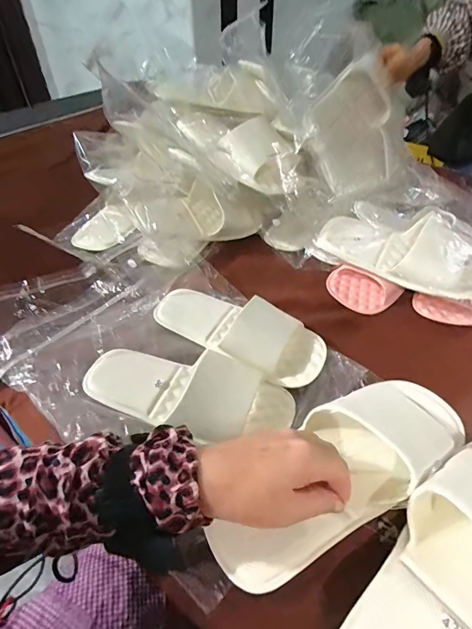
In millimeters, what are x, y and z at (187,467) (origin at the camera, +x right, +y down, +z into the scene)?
(-32, 103, 248)

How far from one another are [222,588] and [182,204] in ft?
1.610

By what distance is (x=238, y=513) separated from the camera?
0.243 metres

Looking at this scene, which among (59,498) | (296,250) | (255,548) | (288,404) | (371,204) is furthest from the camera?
(371,204)

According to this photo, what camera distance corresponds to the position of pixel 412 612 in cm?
24.6

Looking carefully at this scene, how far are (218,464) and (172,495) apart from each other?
3.5 centimetres

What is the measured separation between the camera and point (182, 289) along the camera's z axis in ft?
1.726

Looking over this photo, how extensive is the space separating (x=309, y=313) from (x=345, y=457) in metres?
0.221

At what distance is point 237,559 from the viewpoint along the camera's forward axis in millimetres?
287

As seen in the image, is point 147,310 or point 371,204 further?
point 371,204

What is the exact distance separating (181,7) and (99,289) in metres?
1.586

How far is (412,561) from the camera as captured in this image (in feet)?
0.898

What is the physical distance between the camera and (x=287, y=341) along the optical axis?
1.442ft

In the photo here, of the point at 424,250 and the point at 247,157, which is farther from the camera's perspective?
the point at 247,157

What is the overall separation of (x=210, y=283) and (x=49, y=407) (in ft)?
0.852

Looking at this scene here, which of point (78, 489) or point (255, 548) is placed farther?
point (255, 548)

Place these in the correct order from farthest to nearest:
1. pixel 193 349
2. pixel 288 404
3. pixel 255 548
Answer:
pixel 193 349 > pixel 288 404 > pixel 255 548

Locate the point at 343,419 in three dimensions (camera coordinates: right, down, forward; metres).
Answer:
(0.111, 0.109, 0.380)

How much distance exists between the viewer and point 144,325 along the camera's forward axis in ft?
1.596

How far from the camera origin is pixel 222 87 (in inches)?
27.52

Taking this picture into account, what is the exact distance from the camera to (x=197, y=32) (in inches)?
58.88

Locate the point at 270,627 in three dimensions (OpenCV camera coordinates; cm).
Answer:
(2.6, 23.8, 27.2)

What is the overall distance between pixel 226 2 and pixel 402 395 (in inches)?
67.95
